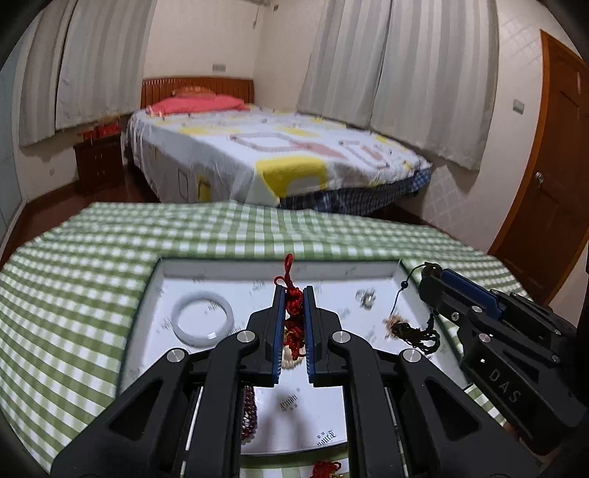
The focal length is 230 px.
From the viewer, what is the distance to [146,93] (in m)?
1.49

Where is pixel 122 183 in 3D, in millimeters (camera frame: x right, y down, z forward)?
(-1517, -479, 1540)

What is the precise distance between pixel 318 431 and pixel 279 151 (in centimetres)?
59.6

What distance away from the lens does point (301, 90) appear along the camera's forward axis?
1863 mm

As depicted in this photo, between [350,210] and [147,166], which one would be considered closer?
[350,210]

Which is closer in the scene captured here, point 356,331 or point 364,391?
point 364,391

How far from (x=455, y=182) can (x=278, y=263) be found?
62.85 inches

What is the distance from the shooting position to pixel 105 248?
0.887 ft

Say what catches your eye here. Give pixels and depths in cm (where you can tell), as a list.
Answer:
- white jade bangle [203,318]
- small red ornament [326,469]
- red knotted-cord charm [293,324]
- green checked cloth [74,265]
- small ring [365,297]
- white-lined tray [258,274]: 27.4 cm

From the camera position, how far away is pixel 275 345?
7.6 centimetres

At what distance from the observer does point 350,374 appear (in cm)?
6.1

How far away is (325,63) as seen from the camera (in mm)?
1543

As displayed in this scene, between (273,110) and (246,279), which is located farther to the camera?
(273,110)

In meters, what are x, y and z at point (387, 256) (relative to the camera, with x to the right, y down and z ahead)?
(0.151, 0.031, 0.348)

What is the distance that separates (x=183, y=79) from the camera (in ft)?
5.56

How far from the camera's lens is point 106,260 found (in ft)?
0.83

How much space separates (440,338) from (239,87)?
9.404 ft

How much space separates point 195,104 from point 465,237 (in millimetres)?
2415
